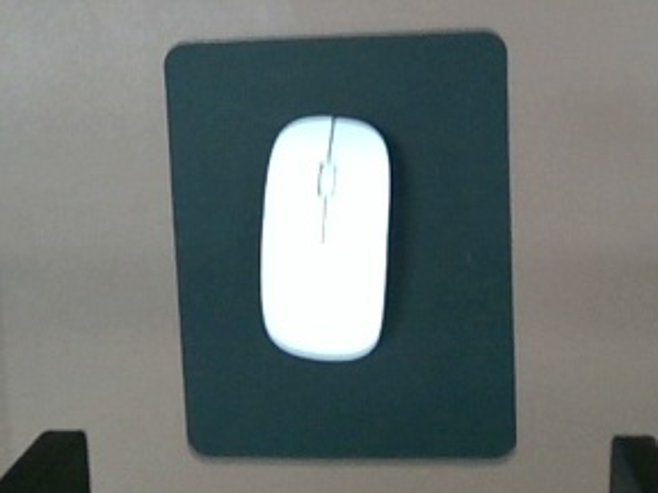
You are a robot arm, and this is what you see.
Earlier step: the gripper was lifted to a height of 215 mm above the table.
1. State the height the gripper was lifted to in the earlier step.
215 mm
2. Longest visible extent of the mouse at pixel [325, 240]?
0.113 metres
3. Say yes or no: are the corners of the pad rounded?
Yes, the pad has rounded corners.
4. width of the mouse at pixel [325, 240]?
0.058 metres
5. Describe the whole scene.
A white computer mouse with a scroll wheel rests on a dark, rounded-corner mouse pad. The pad lies on a plain beige-brown surface. Two black gripper fingertips show at the bottom corners of the view.
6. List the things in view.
A white computer mouse, a dark mouse pad, a beige-brown surface and two black gripper fingertips are in view.
